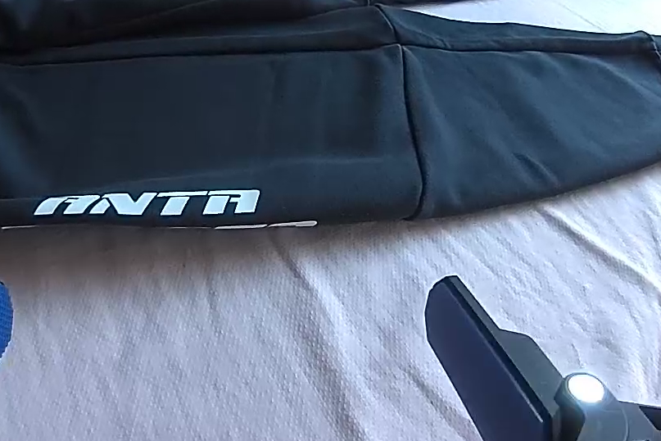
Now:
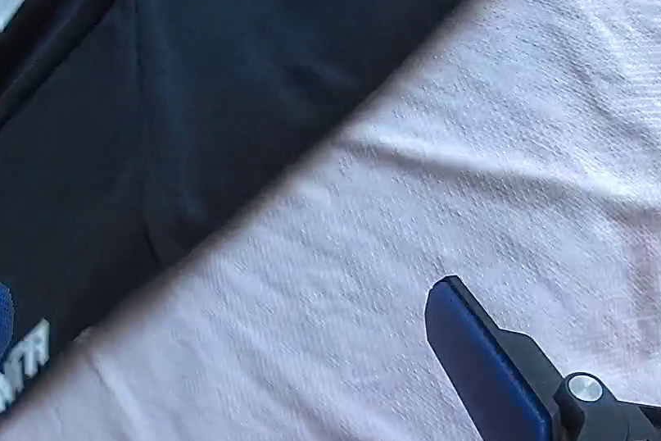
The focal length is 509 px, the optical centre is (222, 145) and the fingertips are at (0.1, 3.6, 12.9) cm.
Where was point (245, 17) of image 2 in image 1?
[489, 118]
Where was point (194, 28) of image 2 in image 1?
[455, 102]
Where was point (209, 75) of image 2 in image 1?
[468, 132]
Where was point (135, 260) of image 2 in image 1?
[396, 205]
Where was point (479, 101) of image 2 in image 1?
[609, 226]
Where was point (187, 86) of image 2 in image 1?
[451, 129]
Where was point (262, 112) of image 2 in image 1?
[505, 169]
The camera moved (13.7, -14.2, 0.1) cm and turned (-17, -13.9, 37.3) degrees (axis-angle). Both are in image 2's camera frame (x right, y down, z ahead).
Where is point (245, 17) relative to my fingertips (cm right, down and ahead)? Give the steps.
Match in image 1: (489, 118)
Lens distortion: too large to triangulate
Estimated depth ~ 19.4 cm
Right of the camera = (x - centre x) * depth / focal length = (245 - 222) * 19.4 / 509 = 0.9 cm
Down from the camera = (y - centre y) * depth / focal length = (17 - 145) * 19.4 / 509 = -4.9 cm
From the fingertips = (right, down, depth) - fingertips = (0.9, -4.9, 19.4) - (0.1, 3.6, 12.9) = (0.8, -8.5, 6.5) cm
Between the fingers? no
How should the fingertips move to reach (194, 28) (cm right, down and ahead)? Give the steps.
Match in image 1: (455, 102)
Lens distortion: too large to triangulate
Estimated depth ~ 20.8 cm
Right of the camera = (x - centre x) * depth / focal length = (194 - 222) * 20.8 / 509 = -1.1 cm
Down from the camera = (y - centre y) * depth / focal length = (28 - 145) * 20.8 / 509 = -4.8 cm
From the fingertips = (right, down, depth) - fingertips = (-1.1, -4.8, 20.8) - (0.1, 3.6, 12.9) = (-1.2, -8.4, 7.9) cm
Between the fingers? no
